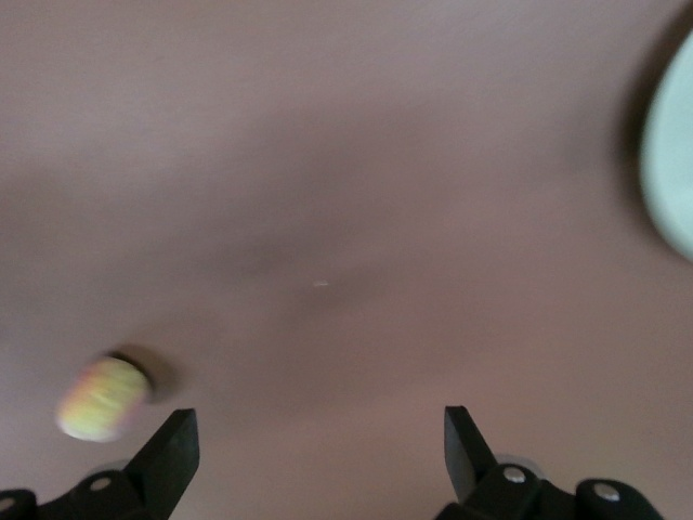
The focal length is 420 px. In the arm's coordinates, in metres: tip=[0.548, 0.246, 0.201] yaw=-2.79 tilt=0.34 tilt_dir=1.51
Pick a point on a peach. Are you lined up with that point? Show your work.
Peach: at (101, 400)
Going straight down, the gripper lands at: (367, 232)
Error right in the image ≈ -0.236 m
Error up in the image ≈ -0.146 m
Image right, in the arm's axes = (cos(yaw), sin(yaw)) = (cos(-2.79), sin(-2.79)) = (-0.939, -0.344)
Image up, in the arm's axes = (-sin(yaw), cos(yaw)) = (0.344, -0.939)
Move = error right × image right + error up × image up = -0.236 × (-0.939, -0.344) + (-0.146) × (0.344, -0.939) = (0.171, 0.218) m
New position = tip + move = (0.548, 0.246) + (0.171, 0.218) = (0.719, 0.464) m
Length of the move = √(0.171² + 0.218²) = 0.277 m
Lined up (within 0.02 m)? 0.277 ≥ 0.02, so no
